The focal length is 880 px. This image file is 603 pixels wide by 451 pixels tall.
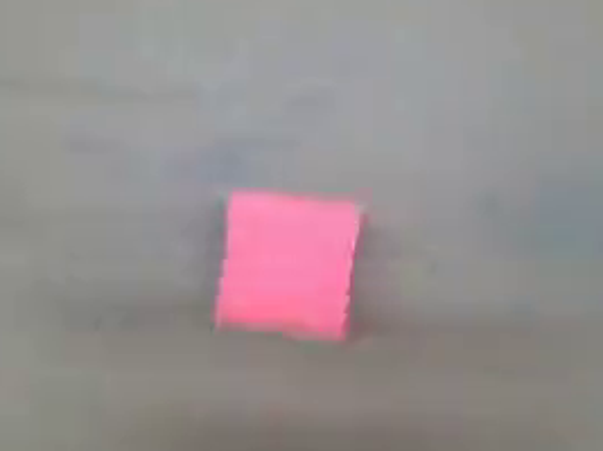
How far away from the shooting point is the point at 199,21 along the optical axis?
514 millimetres

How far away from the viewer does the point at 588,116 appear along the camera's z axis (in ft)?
1.71

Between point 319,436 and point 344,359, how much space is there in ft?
0.16

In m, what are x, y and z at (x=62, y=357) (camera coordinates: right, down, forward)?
(-0.145, 0.080, 0.517)

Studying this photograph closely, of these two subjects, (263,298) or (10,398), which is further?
(10,398)

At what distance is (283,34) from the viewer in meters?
0.52

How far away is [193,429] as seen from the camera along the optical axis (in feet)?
1.71

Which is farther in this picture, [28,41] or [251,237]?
[28,41]

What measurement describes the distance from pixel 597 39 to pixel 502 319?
171 millimetres

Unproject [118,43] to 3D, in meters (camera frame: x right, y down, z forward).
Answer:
(-0.108, -0.107, 0.513)

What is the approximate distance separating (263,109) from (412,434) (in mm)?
213

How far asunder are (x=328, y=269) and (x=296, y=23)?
0.17 metres

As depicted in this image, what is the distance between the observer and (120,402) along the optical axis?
0.52 metres

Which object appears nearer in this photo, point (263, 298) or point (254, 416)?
point (263, 298)

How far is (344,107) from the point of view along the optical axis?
51.7cm

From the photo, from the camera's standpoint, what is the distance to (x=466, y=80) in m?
0.52

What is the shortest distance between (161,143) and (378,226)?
0.14 m

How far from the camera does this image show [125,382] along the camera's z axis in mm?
519

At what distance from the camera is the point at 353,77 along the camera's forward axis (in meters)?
0.52

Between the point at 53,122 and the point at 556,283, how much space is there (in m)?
0.31

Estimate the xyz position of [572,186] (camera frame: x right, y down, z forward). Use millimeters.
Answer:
(158, -23, 522)
